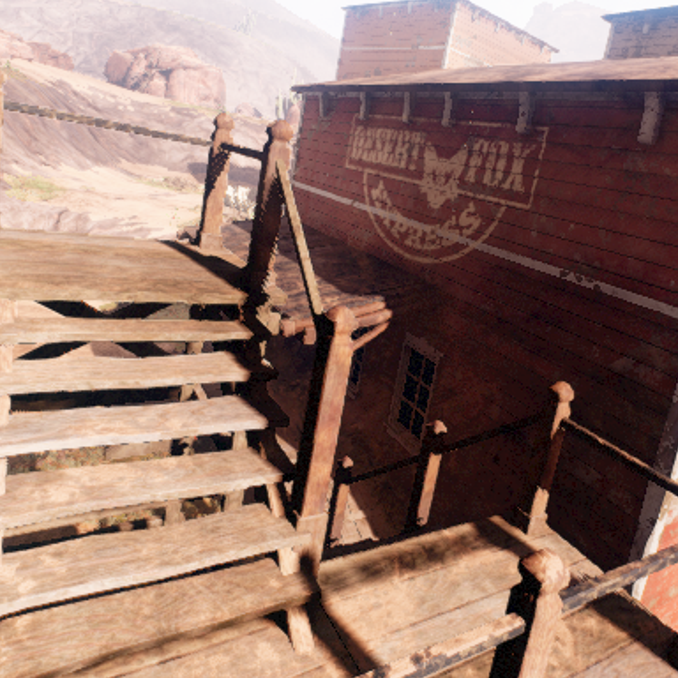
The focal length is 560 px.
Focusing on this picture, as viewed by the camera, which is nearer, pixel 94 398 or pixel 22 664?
pixel 22 664

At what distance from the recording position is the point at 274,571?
3.32m

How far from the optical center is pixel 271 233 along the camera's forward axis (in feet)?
13.0

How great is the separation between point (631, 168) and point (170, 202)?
2600 cm

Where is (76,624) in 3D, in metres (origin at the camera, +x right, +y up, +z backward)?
(-1.14, -1.25, -2.87)

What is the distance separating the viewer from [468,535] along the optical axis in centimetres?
422

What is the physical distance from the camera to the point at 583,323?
19.7 feet

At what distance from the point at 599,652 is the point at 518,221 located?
483cm

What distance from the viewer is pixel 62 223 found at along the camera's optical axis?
970 inches

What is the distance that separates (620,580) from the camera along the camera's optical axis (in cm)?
247

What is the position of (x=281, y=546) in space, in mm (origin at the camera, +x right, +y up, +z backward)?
(-283, -1093, -3265)

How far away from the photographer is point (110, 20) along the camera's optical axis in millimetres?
71408

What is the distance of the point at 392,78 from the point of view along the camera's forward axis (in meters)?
10.2

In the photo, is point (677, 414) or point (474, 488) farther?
point (474, 488)

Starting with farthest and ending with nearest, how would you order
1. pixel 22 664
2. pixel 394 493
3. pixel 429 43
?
pixel 429 43
pixel 394 493
pixel 22 664

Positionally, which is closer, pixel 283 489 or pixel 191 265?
pixel 283 489

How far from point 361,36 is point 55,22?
200 feet

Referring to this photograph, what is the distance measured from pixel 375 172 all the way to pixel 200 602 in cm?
807

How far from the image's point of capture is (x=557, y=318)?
632 centimetres

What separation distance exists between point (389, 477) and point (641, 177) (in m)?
6.06

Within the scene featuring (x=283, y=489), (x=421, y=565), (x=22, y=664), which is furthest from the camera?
(x=421, y=565)

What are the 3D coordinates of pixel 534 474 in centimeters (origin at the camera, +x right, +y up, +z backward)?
(148, -100, -424)

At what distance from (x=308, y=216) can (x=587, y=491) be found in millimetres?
8209
